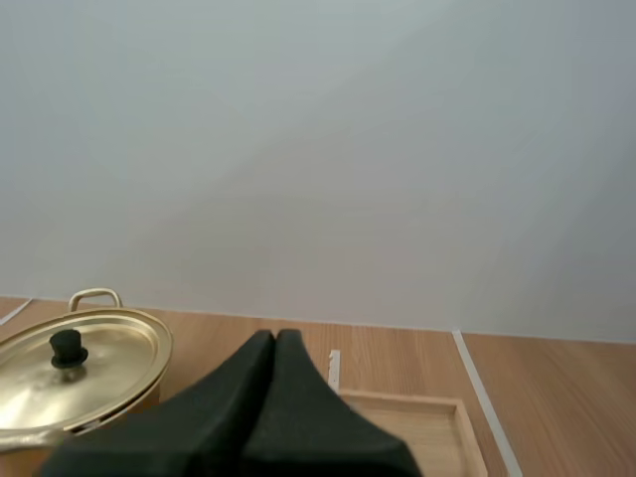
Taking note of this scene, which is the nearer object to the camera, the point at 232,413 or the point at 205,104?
the point at 232,413

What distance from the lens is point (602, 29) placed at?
37.4cm

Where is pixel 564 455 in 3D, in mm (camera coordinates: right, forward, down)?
(227, 355, 199)

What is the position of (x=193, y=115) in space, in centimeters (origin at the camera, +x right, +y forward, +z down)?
(-14.6, 44.0, -14.5)

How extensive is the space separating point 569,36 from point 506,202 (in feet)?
0.58

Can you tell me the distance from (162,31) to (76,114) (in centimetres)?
14.8

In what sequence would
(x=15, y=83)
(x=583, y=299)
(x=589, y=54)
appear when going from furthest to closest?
(x=583, y=299)
(x=15, y=83)
(x=589, y=54)

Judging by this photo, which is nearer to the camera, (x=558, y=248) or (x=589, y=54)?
(x=589, y=54)

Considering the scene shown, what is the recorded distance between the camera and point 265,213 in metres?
0.48

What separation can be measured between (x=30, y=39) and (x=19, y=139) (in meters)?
0.12

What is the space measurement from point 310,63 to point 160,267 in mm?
331

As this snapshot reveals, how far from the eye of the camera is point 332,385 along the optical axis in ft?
1.40

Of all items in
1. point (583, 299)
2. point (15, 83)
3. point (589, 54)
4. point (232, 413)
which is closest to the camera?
point (232, 413)

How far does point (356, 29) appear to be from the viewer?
391 mm

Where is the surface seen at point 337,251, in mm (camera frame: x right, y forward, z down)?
(22, 497, 12)

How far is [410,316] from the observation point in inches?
20.76

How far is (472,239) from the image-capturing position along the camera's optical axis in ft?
1.56

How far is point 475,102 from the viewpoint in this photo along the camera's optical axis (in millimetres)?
411

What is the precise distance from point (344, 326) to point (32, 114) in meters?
0.47

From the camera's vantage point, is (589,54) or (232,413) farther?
(589,54)

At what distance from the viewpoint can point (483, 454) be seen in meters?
0.35

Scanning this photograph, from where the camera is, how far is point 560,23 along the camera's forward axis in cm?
37.4

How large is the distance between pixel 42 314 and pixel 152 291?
0.15 metres
